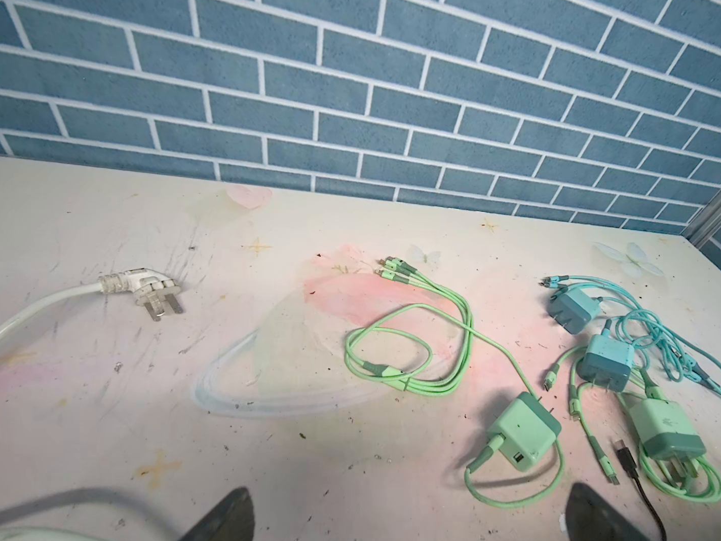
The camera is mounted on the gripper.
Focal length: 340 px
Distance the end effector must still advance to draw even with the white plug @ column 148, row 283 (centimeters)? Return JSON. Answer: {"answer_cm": 21.1}
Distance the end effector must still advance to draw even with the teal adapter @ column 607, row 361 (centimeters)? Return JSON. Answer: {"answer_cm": 21.6}
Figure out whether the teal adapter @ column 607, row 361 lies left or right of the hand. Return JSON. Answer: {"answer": "right"}
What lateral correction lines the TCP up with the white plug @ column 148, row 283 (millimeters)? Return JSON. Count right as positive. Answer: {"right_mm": -219}
